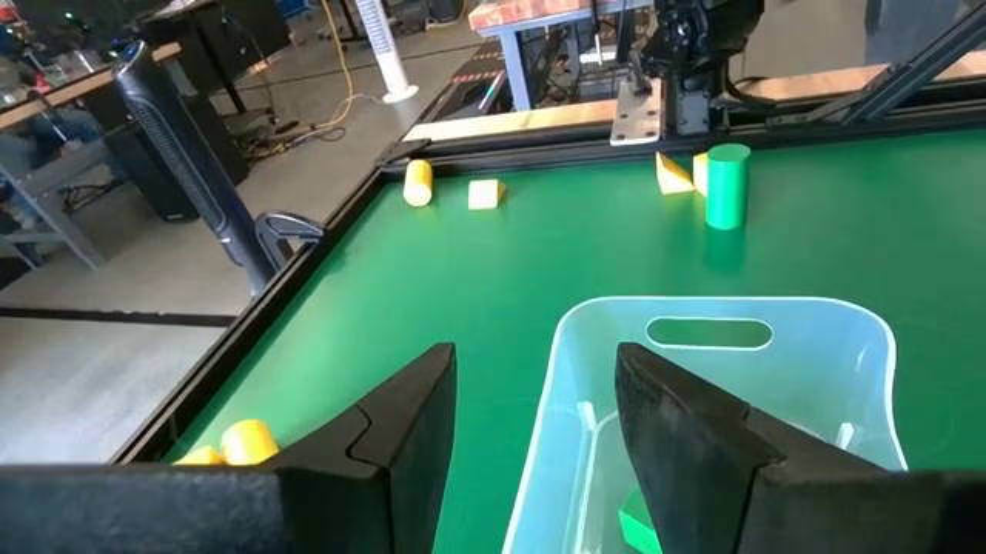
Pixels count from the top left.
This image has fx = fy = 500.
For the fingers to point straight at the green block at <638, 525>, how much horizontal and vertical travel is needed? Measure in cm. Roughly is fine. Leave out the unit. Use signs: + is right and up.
[5, -11]
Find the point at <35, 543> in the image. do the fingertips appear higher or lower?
higher
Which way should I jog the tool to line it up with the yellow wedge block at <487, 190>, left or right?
left
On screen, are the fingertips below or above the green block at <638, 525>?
above
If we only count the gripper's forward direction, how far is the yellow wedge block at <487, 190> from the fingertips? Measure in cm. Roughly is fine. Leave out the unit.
42
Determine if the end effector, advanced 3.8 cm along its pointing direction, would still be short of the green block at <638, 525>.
yes
